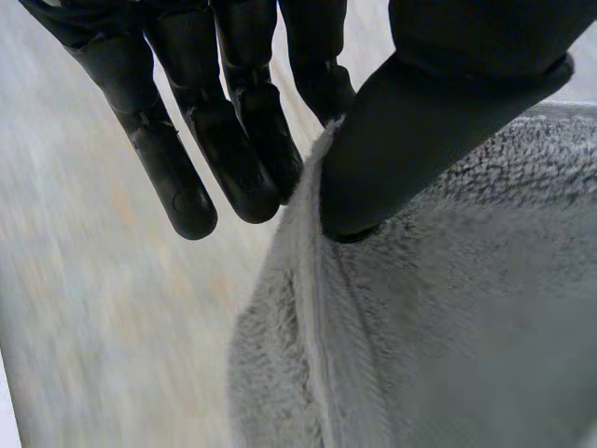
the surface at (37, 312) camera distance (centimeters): 55.7
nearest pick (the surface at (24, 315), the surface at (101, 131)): surface at (24, 315)
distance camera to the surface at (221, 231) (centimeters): 61.0
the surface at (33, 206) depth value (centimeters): 59.9
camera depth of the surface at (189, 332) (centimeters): 56.4
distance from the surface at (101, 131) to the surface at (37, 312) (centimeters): 31.6
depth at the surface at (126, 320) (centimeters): 56.2
